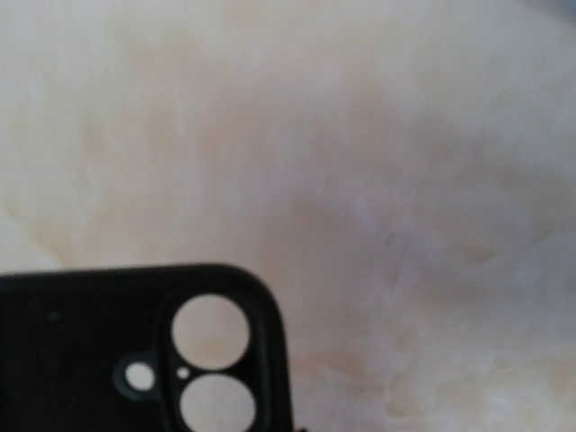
Prompt: Tell me if the spot at pixel [543, 171] is farther away than the spot at pixel [148, 333]. Reply YES or NO.
Response: YES

Prompt: the spot at pixel [267, 119] further than 0.12m from cam
Reply YES or NO.
Response: YES

Prompt: Give me the direct distance from the spot at pixel [473, 289] to the spot at pixel [267, 119]. (Unit: metres) Tell me briefly.
Response: Straight line: 0.113m.

